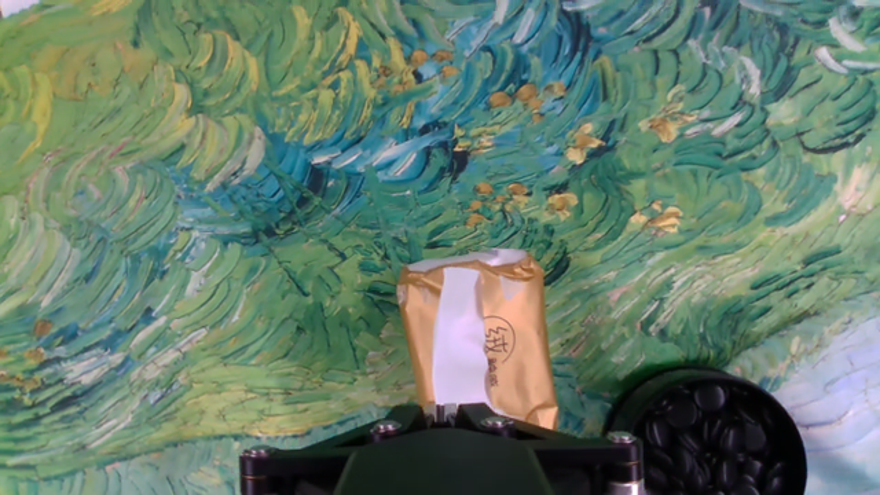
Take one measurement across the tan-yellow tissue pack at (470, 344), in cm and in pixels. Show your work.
True size ≈ 9.0 cm
Opposite edges: (411, 351), (546, 336)
Size in pixels = √((546 − 411)² + (351 − 336)²) = 136 px
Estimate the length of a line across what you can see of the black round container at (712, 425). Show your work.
True size ≈ 11.4 cm
Opposite edges: (627, 431), (798, 431)
Size in pixels = 798 − 627 = 171 px
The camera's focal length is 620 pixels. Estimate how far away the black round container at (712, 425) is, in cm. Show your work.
Distance from the camera = focal length × true size / size in pixels = 620 × 11.4 / 171 = 41.3 cm
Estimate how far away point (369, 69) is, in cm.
44.9
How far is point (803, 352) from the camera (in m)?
0.462
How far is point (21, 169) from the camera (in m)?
0.440
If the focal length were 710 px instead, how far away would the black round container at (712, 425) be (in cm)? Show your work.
Distance from the camera = focal length × true size / size in pixels = 710 × 11.4 / 171 = 47.3 cm
